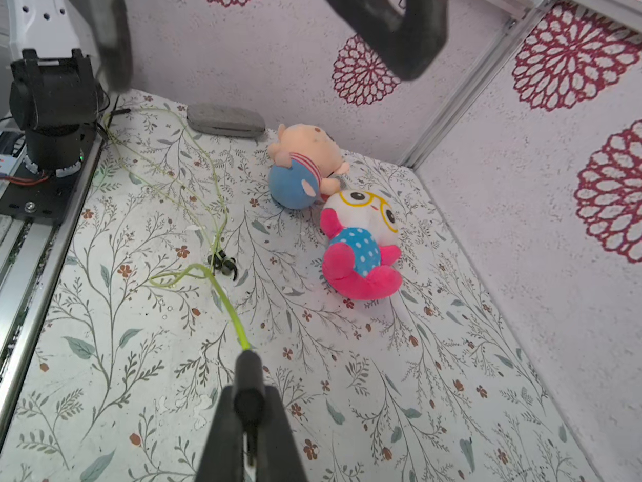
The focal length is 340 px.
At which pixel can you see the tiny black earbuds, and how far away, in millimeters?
(222, 265), 444 millimeters

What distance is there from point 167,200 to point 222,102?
0.339m

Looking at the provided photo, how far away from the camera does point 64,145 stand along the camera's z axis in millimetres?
361

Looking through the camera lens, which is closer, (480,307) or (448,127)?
(480,307)

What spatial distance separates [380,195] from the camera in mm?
784

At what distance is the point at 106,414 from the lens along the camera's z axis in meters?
0.290

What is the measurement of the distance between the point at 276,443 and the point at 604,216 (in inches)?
28.46

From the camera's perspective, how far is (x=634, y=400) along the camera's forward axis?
59.5 cm

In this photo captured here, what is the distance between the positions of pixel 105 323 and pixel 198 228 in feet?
0.576

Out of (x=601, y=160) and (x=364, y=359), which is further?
(x=601, y=160)

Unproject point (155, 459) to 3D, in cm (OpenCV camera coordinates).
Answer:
(-14.6, 18.0, 29.3)

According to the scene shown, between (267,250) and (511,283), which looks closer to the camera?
(267,250)

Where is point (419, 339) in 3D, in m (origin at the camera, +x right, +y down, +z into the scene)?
(0.138, 0.134, 0.563)

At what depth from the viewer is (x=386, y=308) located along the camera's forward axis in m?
0.568

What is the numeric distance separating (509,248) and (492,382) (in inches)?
10.59

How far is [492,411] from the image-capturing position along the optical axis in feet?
1.798

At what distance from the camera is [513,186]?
0.759 metres

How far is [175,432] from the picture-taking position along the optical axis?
1.028ft
